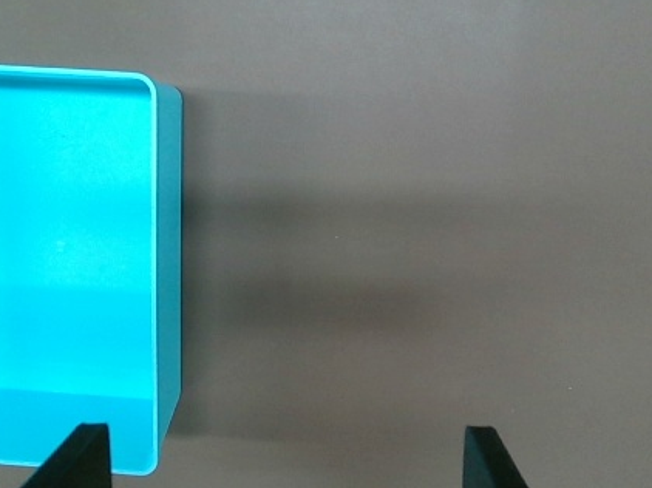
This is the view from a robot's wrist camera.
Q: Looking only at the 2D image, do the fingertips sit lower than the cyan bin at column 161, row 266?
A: yes
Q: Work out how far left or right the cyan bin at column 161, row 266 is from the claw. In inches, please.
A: left 4.7 in
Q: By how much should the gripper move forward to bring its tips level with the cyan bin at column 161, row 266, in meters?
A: 0.305 m
